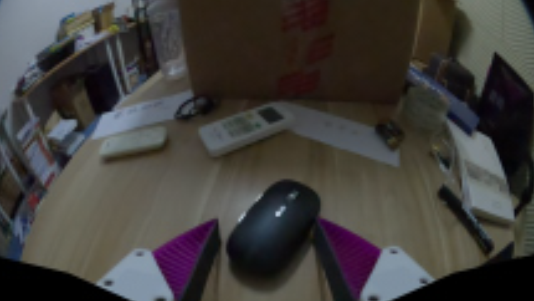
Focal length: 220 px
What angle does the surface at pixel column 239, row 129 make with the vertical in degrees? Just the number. 88
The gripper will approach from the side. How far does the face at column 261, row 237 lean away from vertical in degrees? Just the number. 79
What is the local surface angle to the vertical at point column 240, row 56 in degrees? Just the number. 3
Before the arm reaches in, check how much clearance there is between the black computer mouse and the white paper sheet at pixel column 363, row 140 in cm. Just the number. 10.9
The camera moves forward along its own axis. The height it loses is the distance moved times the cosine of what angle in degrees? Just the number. 47
